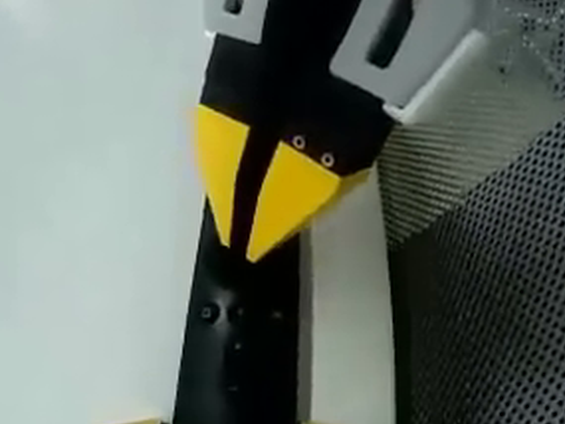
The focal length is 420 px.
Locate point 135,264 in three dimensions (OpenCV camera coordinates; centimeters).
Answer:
(-6.1, 2.2, 16.7)

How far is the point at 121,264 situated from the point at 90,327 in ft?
0.101

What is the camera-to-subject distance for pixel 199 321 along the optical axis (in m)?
0.145

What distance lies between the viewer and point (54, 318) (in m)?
0.150

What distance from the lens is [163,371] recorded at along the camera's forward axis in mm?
143

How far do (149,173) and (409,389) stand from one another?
0.499 ft

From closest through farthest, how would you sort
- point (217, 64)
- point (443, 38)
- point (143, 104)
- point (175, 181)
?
point (443, 38), point (217, 64), point (175, 181), point (143, 104)

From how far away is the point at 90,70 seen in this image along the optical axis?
0.805 ft

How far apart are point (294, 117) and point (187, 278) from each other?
8.5cm

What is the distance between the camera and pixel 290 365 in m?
0.138

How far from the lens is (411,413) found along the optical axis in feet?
0.473

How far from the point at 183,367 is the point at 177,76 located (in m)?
0.175

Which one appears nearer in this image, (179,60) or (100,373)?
(100,373)

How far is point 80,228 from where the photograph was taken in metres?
0.175

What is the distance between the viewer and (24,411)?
12.6 cm

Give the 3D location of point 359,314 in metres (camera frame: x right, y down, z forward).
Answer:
(0.030, 0.039, 0.156)

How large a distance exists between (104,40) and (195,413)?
0.854 ft

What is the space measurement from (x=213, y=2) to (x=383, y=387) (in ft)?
0.468

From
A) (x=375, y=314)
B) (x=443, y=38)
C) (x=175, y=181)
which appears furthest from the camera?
(x=175, y=181)

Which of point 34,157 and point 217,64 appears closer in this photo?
point 217,64

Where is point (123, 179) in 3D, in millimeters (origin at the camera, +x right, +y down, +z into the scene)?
(-76, -16, 192)

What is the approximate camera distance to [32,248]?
16.7cm

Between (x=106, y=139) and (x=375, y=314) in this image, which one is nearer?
(x=375, y=314)
